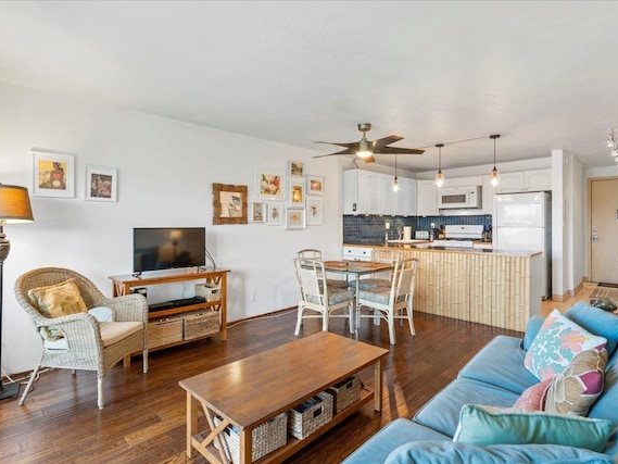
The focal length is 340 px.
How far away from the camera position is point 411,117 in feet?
11.7

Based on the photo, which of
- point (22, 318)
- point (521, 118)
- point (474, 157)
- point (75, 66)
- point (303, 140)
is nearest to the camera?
point (75, 66)

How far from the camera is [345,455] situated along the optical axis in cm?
191

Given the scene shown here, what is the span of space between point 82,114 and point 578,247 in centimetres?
783

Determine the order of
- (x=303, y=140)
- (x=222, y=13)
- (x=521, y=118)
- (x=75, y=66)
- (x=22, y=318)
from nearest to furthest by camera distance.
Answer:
(x=222, y=13) < (x=75, y=66) < (x=22, y=318) < (x=521, y=118) < (x=303, y=140)

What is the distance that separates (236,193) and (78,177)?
1.68 meters

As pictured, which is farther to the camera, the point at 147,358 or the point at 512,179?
the point at 512,179

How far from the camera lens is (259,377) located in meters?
1.97

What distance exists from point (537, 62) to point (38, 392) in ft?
14.2

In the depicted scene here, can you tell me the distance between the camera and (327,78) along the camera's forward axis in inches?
104

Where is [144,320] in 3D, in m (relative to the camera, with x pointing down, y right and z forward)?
(0.76, -1.41, 2.95)

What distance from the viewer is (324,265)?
12.3 feet

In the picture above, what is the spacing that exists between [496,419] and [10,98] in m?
3.89

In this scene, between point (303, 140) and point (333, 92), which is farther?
point (303, 140)

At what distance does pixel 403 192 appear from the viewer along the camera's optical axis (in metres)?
6.76

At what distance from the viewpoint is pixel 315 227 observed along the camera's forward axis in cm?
535

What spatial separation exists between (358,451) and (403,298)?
9.14 ft

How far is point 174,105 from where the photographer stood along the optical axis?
3.32 m

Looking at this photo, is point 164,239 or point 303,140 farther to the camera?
point 303,140

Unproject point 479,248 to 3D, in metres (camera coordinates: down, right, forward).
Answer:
(0.25, 2.63, 5.28)

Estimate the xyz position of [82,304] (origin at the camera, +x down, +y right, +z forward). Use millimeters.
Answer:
(590, -1837, 2784)

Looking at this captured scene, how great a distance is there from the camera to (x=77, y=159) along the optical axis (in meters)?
3.17

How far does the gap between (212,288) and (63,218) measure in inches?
59.2
